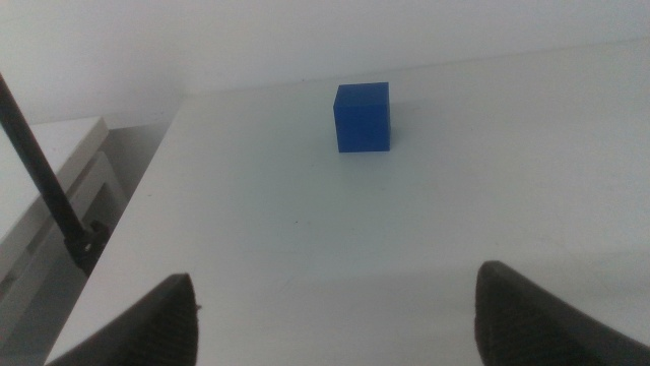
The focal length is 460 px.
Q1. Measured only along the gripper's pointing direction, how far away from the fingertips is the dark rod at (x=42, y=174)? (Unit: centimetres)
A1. 28.7

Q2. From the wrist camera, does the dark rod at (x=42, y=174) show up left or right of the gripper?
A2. left

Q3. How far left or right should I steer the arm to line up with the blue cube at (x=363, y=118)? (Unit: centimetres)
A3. right: 3.1

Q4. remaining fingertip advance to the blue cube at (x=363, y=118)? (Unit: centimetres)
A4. 30.2

